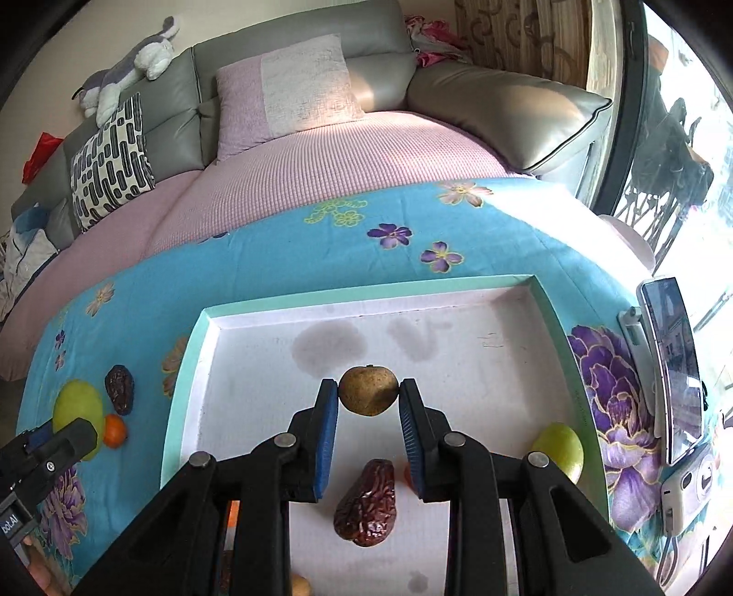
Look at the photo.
Relative to the camera, pixel (201, 103) sits at a depth of sixty-five centimetres.
The z-distance from the camera to the brown fruit @ (368, 390) is twelve centimetres.
In the real scene, pixel (333, 411) and the brown fruit @ (368, 390) are separated by two centimetres, point to point.
From where the picture was taken, pixel (530, 444) is about fifteen centimetres away.
Measured from the camera, pixel (345, 235) is thirty-one centimetres away.
Pixel (222, 437) has a depth from the camera of eighteen centimetres.
The distance between the lens and pixel (347, 378) is twelve centimetres.
